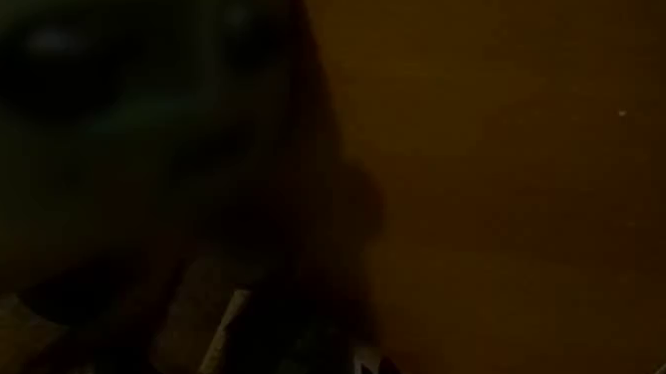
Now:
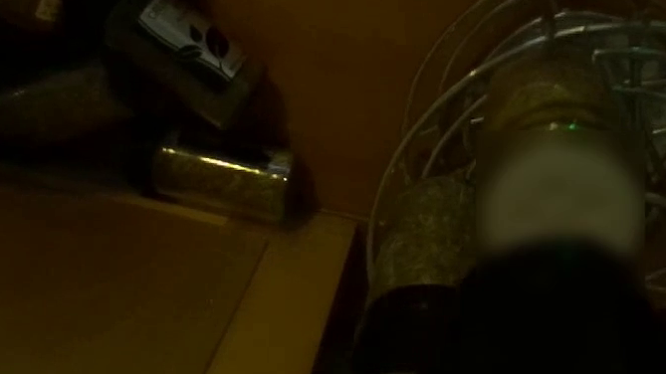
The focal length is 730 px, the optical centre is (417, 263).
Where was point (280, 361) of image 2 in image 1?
out of view
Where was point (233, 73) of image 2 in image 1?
out of view
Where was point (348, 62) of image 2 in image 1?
[531, 372]
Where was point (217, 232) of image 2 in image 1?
out of view
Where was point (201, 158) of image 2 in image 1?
out of view
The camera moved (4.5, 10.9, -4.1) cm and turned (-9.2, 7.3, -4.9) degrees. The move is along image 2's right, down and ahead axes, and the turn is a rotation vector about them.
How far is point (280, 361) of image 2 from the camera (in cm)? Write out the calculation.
Same point in image 1: out of view, so can't triangulate
Estimated depth ≈ 33.9 cm
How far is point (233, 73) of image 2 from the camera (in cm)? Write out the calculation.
Same point in image 1: out of view, so can't triangulate
Estimated depth ≈ 37.5 cm
